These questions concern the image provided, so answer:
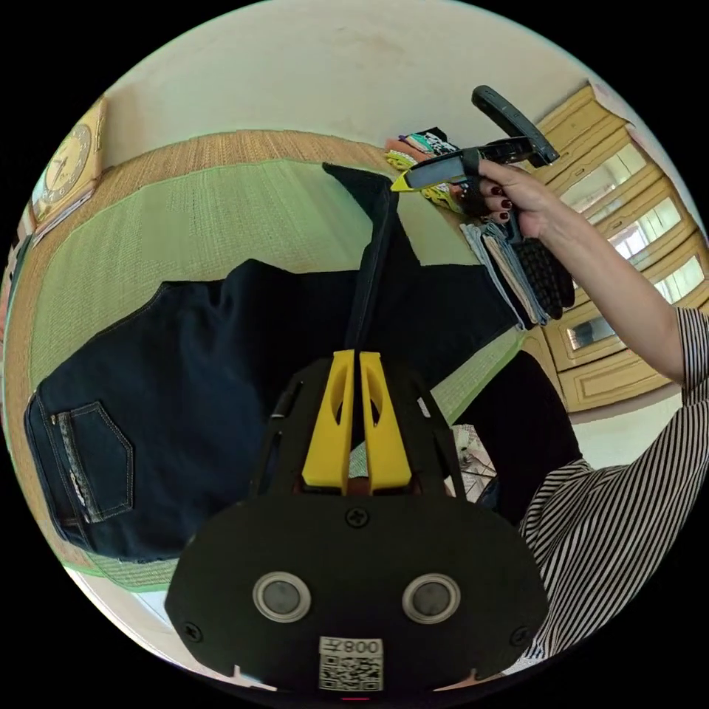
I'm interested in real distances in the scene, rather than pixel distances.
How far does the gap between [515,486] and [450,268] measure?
649 mm

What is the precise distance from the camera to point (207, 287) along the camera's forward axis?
26.9 cm

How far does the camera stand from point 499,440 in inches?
20.06

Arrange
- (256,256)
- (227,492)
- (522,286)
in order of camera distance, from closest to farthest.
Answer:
(227,492)
(256,256)
(522,286)

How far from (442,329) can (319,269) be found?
11.49 inches

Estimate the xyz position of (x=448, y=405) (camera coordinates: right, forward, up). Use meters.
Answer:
(0.188, 0.410, -0.094)

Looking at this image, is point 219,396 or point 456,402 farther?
point 456,402

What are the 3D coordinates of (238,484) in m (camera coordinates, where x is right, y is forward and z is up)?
(-0.166, 0.226, -0.168)

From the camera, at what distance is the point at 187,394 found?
0.23m

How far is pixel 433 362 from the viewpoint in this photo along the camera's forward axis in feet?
1.31

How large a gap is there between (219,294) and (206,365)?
0.12m

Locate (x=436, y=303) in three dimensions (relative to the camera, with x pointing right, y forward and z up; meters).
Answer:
(0.183, 0.461, 0.135)

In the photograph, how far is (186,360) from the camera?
0.793ft

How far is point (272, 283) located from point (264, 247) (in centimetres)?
12.2

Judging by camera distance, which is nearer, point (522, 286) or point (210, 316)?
point (210, 316)

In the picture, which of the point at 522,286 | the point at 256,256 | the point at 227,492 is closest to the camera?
the point at 227,492

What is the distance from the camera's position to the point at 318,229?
42.3 centimetres

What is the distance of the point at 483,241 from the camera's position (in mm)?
698

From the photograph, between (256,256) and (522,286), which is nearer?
(256,256)

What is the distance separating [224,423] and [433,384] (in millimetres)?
363

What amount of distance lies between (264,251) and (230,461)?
37.7cm

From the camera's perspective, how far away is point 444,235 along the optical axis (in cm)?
66.0

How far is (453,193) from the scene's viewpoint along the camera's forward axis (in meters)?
0.66
